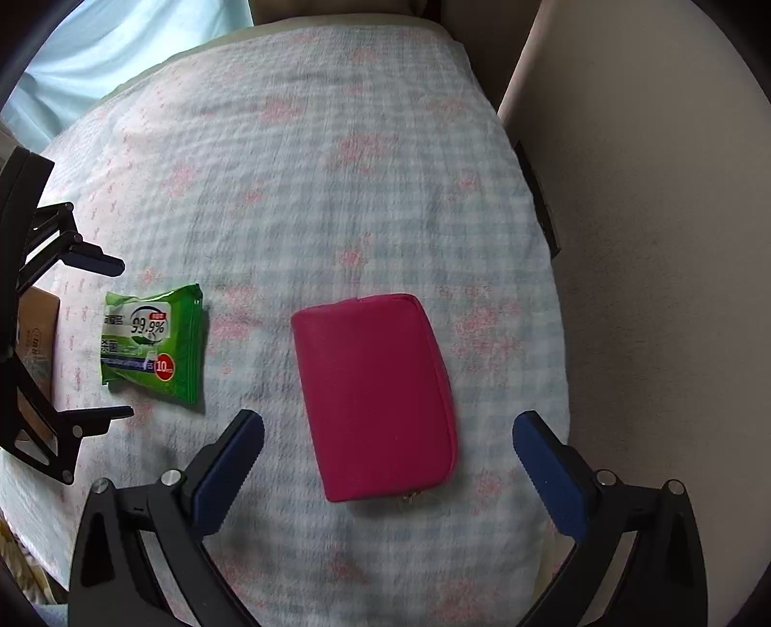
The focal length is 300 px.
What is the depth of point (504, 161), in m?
0.197
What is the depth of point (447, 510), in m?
0.152
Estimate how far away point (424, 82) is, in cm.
22.6
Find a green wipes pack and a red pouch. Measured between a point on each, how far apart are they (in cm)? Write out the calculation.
Green wipes pack: at (151, 338), depth ~ 14.7 cm
Red pouch: at (373, 375), depth ~ 13.5 cm
Gap across the image ~ 14.7 cm
Depth gap = 14.7 - 13.5 = 1.2 cm
Straight-line distance = sqrt(gap across the image**2 + depth gap**2) = sqrt(14.7**2 + 1.2**2) = 14.7 cm
